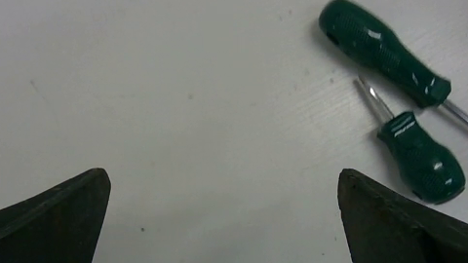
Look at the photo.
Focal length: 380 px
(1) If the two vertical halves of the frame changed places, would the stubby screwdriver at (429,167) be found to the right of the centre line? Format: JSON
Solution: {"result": "no"}
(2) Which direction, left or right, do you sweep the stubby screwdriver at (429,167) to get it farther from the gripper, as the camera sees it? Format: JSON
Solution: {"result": "right"}
